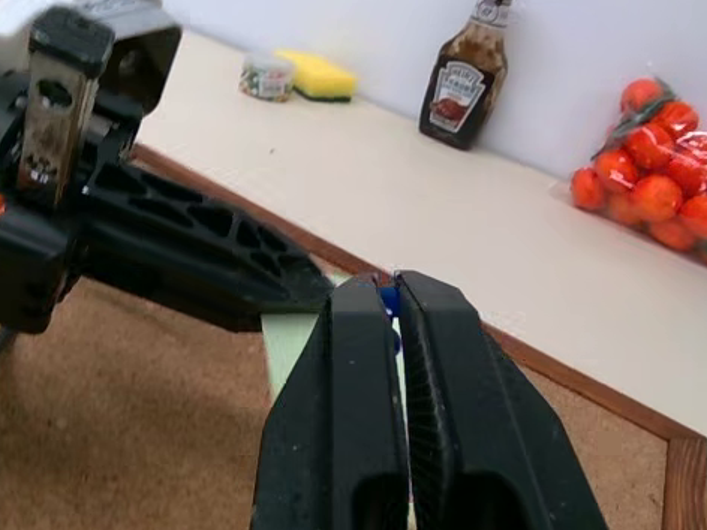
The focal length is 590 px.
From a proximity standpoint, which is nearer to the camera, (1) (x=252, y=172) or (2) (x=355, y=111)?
(1) (x=252, y=172)

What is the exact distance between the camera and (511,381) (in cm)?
7.3

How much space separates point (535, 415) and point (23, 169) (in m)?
0.119

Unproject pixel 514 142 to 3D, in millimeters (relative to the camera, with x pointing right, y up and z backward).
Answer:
(193, 148, -715)

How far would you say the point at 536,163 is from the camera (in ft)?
2.336

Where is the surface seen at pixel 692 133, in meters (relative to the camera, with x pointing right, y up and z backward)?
(0.330, 0.128, -0.582)

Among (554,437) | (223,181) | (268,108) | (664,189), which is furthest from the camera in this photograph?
(268,108)

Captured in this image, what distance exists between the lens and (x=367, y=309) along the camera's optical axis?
0.266 ft

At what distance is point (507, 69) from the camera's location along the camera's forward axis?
2.211ft

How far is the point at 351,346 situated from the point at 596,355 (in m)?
0.335

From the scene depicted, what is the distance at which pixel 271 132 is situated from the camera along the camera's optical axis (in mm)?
566

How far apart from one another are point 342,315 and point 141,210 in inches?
3.54

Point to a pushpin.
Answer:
(390, 295)

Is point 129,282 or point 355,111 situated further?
point 355,111

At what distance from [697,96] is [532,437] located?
681mm

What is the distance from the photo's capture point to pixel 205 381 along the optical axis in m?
0.244

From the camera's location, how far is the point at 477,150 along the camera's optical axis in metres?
0.707

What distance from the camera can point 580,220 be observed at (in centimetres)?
58.4
